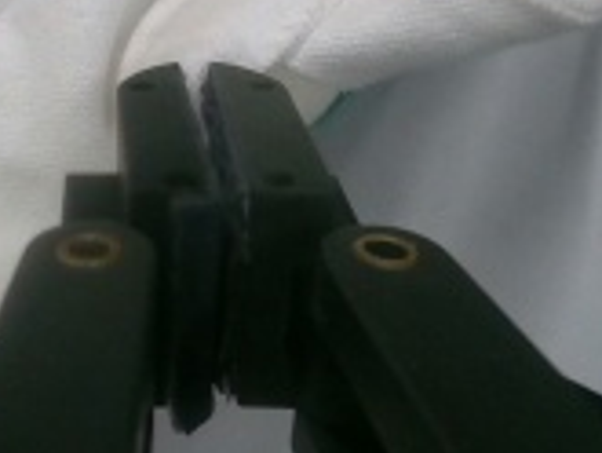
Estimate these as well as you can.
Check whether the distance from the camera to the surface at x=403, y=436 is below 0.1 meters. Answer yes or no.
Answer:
yes
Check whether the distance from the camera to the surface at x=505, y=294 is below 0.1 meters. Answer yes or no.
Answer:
no
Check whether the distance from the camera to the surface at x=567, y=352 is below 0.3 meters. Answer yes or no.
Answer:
yes
